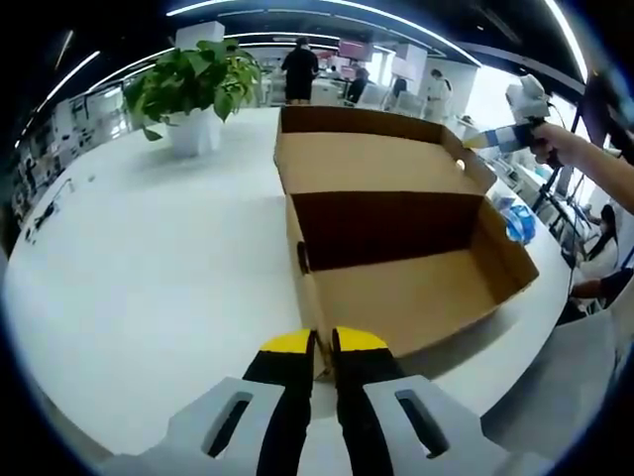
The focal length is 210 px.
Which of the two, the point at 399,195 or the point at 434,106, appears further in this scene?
the point at 434,106

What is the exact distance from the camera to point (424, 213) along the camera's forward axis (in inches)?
9.38

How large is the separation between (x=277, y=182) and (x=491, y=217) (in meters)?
0.363

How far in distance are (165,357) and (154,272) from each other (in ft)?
0.379

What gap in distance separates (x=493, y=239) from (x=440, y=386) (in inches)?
8.45

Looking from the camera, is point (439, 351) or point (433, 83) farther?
point (433, 83)

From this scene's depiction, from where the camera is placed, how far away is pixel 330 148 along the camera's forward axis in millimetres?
253

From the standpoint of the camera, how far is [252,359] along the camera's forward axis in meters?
0.161

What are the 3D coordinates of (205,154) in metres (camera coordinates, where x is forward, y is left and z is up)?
(0.441, 0.303, 0.209)

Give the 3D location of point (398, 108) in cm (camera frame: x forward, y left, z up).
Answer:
(263.6, -113.0, 195.4)

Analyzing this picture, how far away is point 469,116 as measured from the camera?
3.259m

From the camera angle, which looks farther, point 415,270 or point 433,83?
point 433,83

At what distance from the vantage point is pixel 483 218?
24.7 cm

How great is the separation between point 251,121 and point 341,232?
0.678 meters

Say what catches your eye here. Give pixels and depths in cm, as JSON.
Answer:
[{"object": "white table", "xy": [149, 258], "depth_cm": 21.3}, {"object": "potted plant", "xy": [193, 89], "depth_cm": 28.2}, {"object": "brown cardboard shoe box", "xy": [406, 288], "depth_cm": 21.9}, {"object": "lid", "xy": [371, 164], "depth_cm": 24.1}]

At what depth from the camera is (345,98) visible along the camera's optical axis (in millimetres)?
2395

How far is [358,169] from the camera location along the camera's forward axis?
232 mm

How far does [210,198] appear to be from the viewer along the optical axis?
1.033 ft
